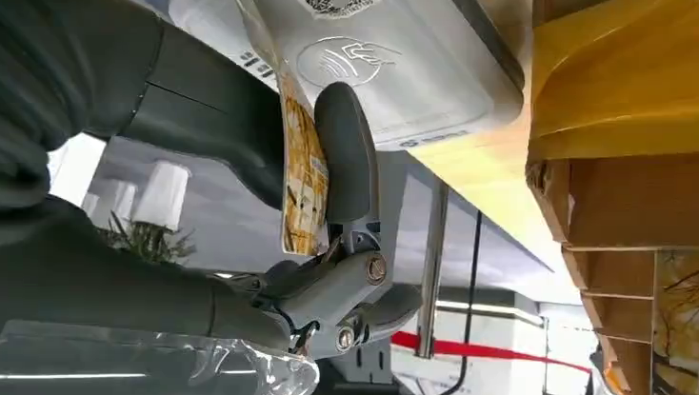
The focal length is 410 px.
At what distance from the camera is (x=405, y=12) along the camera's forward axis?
11.4 cm

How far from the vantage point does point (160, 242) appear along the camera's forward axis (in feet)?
8.55

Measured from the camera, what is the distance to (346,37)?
125mm

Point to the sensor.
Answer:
[389, 61]

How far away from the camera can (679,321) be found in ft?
0.32

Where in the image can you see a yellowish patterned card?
(306,180)

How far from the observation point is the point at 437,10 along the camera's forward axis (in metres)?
0.12

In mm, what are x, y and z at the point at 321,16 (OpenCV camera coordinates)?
(-8, -53, 119)

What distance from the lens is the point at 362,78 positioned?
0.462ft

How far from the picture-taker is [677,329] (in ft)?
0.32

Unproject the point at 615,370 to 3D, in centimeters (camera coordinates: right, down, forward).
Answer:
(10.2, 6.7, 16.1)

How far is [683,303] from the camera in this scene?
10.0 centimetres
